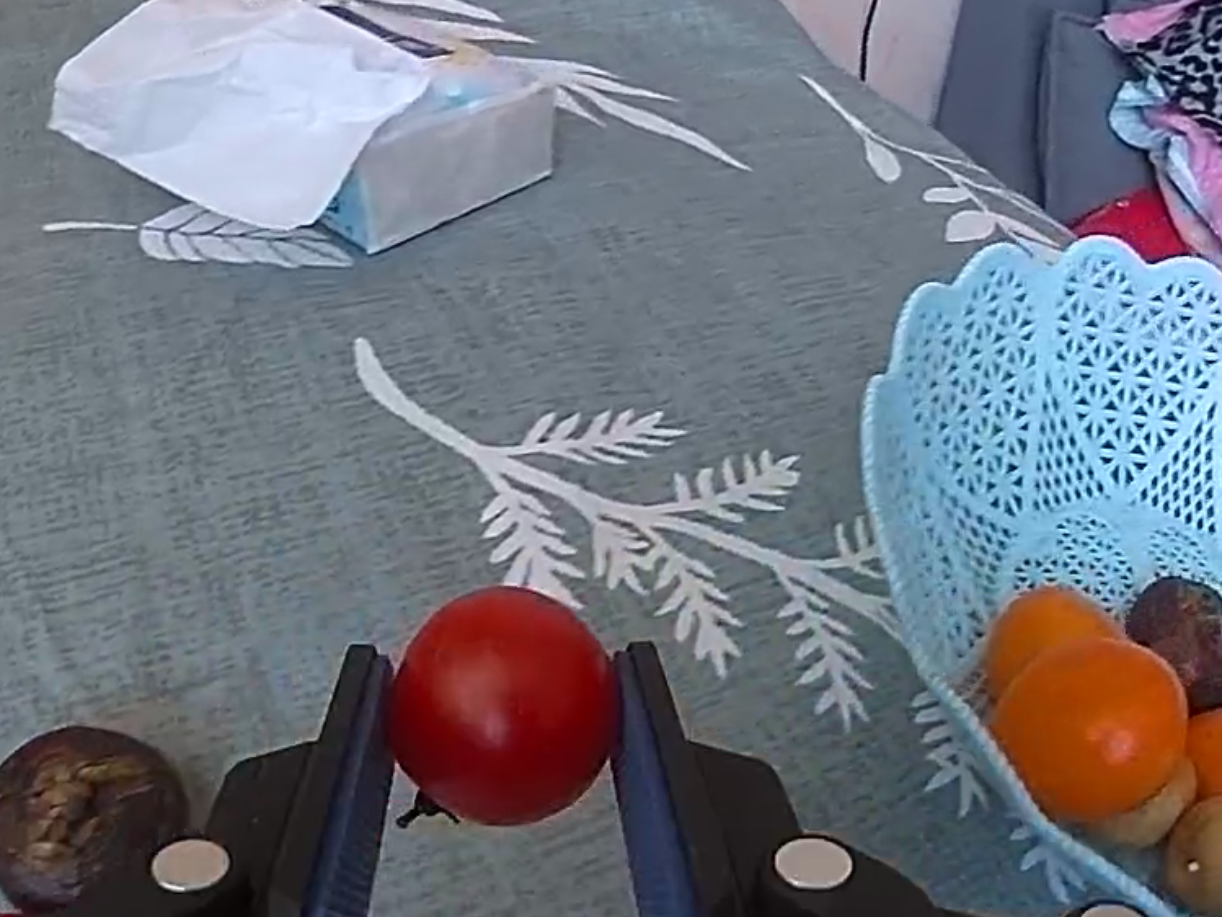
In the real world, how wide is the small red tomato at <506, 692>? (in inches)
1.0 in
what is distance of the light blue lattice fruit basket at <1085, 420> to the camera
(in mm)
267 mm
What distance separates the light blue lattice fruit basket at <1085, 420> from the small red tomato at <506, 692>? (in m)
0.240 m
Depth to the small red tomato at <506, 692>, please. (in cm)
10.6 cm
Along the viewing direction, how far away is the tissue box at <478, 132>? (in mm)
331 mm
